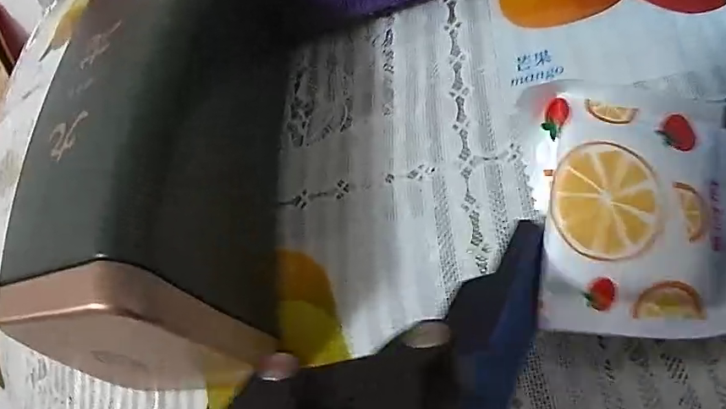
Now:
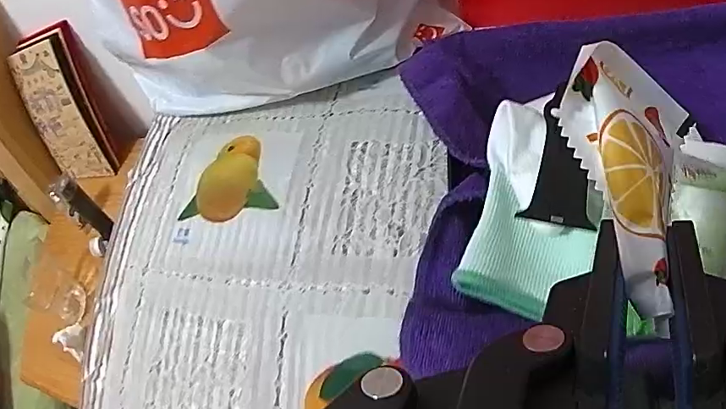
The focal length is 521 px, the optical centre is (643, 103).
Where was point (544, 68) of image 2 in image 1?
out of view
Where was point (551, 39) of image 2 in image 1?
out of view
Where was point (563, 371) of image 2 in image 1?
on the gripper
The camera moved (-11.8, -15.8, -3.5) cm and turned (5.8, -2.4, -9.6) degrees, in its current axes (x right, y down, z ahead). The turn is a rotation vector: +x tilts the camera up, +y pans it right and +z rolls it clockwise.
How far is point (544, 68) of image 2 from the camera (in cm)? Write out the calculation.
Same point in image 1: out of view, so can't triangulate
Depth ≈ 31.4 cm
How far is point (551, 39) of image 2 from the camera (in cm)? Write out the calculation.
Same point in image 1: out of view, so can't triangulate
Depth ≈ 31.1 cm
